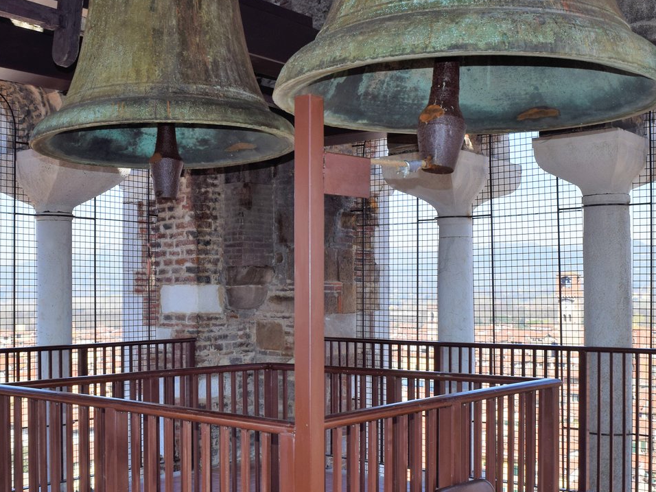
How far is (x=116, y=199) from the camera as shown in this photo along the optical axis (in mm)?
10999

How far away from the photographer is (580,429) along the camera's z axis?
5897 millimetres

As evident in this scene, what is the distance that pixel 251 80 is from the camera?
290 cm

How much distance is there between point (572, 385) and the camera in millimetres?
8600

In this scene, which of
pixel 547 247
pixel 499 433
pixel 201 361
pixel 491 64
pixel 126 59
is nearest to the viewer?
pixel 491 64

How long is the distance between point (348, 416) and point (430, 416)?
50cm

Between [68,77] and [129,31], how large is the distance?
6.34ft

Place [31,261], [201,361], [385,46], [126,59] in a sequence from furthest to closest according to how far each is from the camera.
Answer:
[31,261], [201,361], [126,59], [385,46]

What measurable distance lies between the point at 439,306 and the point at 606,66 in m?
6.27

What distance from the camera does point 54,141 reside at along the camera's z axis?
301 cm

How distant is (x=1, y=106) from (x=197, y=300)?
3.30m

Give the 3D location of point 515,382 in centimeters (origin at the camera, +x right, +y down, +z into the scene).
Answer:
(86, 62, 373)

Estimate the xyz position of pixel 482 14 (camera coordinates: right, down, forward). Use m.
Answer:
(0.30, -0.45, 1.65)

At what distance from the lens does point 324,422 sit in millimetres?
2512

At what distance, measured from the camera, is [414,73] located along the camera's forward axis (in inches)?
95.8

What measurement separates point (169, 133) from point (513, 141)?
33.3 feet

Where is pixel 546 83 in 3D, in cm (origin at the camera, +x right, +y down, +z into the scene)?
(62, -46, 237)

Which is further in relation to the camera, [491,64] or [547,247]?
[547,247]

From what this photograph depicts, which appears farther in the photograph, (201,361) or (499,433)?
(201,361)

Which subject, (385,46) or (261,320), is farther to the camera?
(261,320)

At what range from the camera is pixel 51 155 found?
3045 millimetres

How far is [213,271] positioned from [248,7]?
3800 mm

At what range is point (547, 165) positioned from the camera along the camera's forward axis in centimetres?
666
